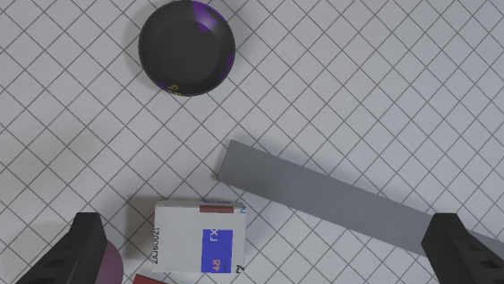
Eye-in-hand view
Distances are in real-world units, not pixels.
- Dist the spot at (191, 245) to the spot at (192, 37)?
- Roughly 12.6 centimeters
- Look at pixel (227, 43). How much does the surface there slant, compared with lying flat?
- Roughly 51°
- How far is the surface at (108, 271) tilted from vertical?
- Roughly 36°
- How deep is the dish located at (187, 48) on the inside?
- Roughly 0.9 centimeters
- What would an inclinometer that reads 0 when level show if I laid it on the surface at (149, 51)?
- Roughly 44°
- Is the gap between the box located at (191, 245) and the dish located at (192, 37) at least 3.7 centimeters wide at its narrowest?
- Yes
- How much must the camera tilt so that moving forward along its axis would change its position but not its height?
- Roughly 80°
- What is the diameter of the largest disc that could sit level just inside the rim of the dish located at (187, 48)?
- Roughly 5.5 centimeters
